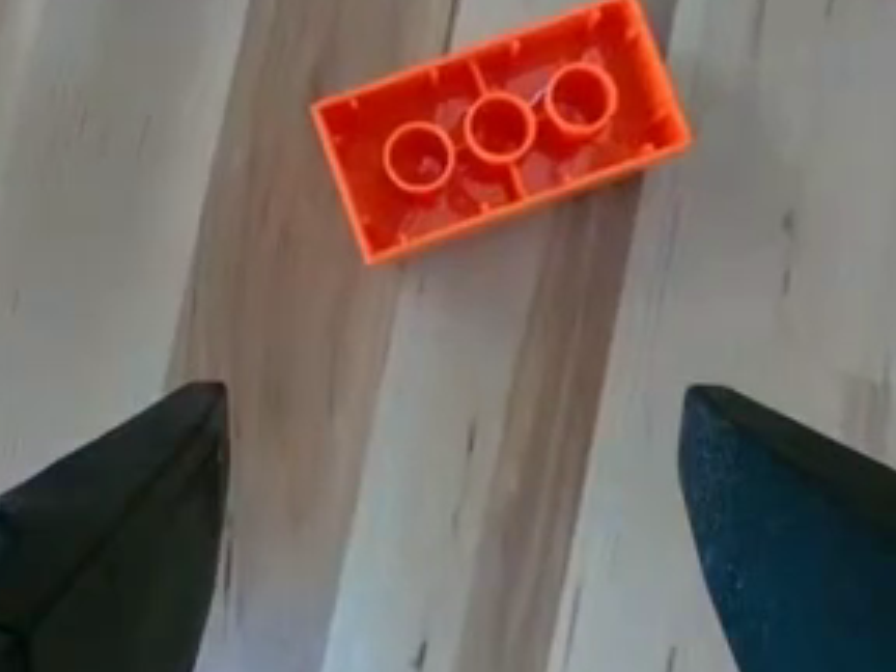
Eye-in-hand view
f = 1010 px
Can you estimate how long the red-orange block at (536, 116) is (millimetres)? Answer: 64
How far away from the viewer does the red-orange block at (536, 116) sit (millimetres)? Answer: 188
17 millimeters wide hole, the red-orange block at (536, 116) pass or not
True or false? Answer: false
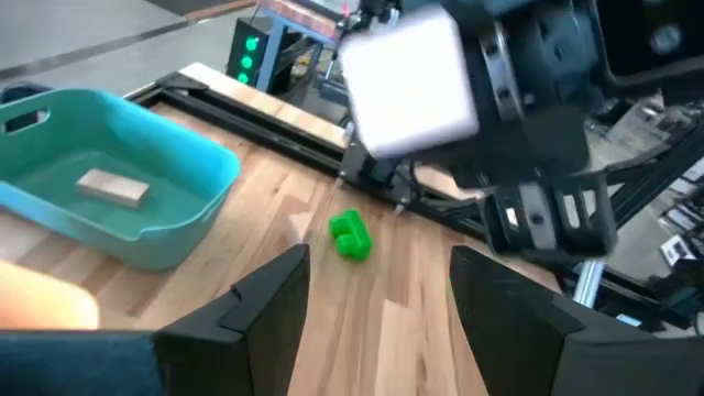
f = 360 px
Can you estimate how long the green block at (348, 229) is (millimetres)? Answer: 65
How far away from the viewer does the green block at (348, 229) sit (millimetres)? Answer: 463
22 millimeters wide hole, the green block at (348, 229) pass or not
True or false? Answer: false
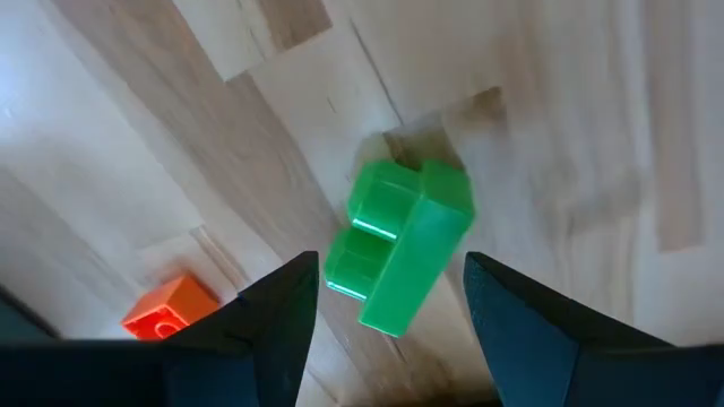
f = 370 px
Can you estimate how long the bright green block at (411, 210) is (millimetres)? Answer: 58
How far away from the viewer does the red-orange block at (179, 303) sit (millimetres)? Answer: 164
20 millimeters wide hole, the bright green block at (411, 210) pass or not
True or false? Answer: false
